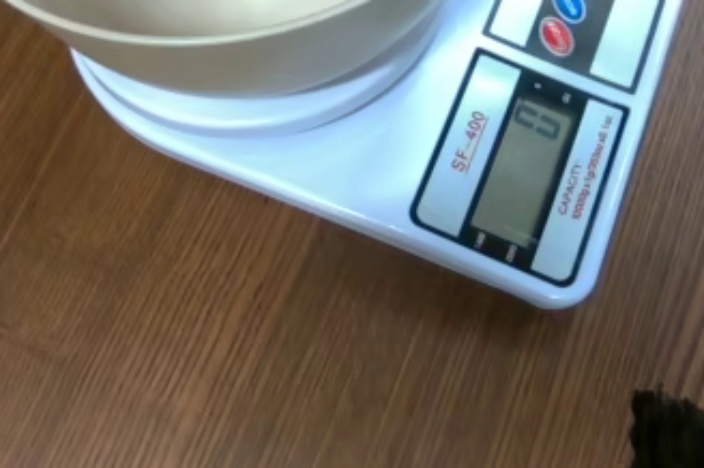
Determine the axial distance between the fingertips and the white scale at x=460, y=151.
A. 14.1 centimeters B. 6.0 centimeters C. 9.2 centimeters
A. 14.1 centimeters
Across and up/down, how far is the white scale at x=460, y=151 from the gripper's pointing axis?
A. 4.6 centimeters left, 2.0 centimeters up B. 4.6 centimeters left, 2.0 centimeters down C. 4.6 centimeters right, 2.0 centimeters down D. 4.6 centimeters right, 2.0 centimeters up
C. 4.6 centimeters right, 2.0 centimeters down
